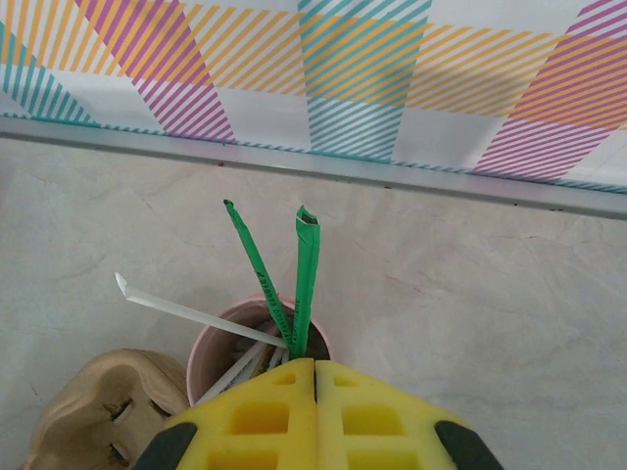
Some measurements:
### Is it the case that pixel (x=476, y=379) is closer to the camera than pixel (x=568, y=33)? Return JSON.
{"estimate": false}

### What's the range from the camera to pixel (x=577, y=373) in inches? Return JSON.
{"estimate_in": 13.2}

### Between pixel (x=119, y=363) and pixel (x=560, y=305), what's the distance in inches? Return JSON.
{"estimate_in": 15.0}

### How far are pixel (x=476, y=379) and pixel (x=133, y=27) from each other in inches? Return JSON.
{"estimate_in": 16.3}

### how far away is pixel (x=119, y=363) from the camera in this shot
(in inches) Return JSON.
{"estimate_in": 11.1}

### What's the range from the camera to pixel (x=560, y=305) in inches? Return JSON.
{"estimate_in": 13.9}

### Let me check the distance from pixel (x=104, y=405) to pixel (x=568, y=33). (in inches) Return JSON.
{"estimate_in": 16.5}

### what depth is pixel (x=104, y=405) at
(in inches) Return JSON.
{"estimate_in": 11.5}

